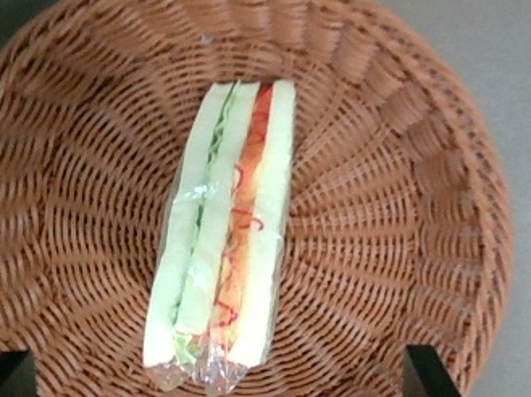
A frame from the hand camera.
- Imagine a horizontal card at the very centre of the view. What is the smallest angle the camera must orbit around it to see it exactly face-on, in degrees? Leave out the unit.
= 12
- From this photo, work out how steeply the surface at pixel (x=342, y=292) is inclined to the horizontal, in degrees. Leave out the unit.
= 5
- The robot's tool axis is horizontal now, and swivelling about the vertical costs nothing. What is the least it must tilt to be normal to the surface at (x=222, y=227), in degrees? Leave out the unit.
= 46
